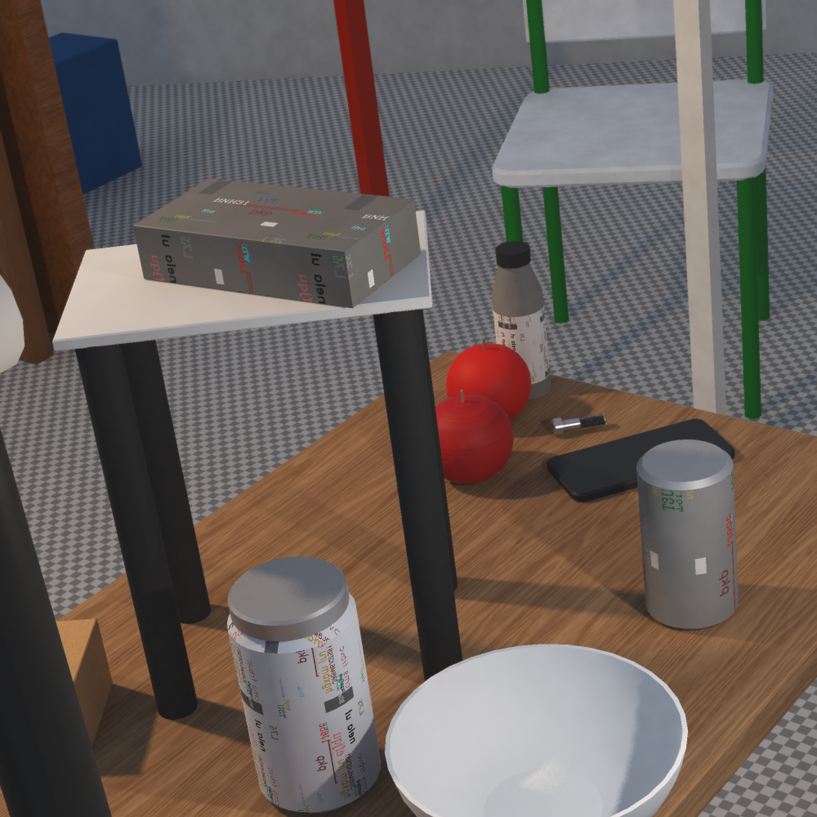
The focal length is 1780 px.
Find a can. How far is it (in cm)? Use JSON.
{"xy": [688, 533], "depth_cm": 121.5}
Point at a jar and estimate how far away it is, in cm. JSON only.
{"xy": [303, 684], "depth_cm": 107.8}
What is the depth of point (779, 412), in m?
3.013
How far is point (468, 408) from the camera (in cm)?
144.2
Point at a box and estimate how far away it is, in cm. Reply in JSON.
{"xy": [279, 241], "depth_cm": 109.4}
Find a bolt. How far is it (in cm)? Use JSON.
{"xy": [576, 423], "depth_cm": 152.0}
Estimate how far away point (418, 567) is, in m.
1.184
